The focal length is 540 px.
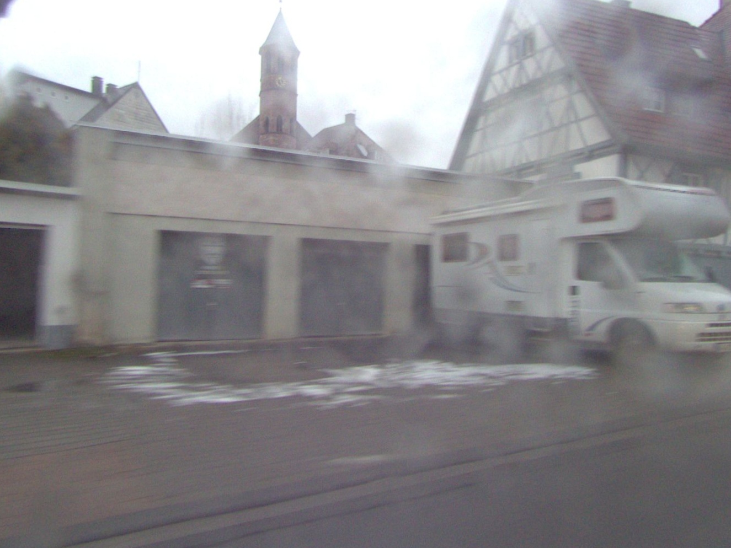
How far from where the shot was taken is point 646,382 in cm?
737

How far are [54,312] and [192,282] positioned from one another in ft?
8.63

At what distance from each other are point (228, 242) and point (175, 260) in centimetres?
118

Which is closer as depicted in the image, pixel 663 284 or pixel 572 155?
pixel 663 284

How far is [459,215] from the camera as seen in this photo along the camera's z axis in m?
11.8

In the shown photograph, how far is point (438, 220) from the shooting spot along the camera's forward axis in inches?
494

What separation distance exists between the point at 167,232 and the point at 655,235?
902 cm

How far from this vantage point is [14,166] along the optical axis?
46.1 ft

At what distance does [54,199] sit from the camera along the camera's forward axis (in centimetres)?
921

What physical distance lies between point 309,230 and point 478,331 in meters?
4.20

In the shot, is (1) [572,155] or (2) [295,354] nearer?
(2) [295,354]

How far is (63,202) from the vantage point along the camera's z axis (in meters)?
9.31

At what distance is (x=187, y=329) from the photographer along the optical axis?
10.9 meters

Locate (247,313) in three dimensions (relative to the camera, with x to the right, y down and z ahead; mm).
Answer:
(-2552, 835, 11607)

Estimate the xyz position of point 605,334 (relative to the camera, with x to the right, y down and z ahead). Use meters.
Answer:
(3.82, 0.93, 8.99)

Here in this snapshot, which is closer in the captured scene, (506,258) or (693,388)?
(693,388)

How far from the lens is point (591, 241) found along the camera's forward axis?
9.19m

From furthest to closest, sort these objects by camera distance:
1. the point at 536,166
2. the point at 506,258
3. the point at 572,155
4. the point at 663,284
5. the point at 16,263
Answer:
the point at 536,166
the point at 572,155
the point at 16,263
the point at 506,258
the point at 663,284

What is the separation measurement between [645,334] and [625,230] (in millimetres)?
1582

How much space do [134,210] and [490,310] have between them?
7.23m

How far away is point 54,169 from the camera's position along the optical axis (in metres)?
14.9

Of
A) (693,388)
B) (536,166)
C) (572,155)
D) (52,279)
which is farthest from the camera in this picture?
(536,166)

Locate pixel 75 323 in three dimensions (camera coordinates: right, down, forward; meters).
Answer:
(-5.20, 0.87, 9.46)
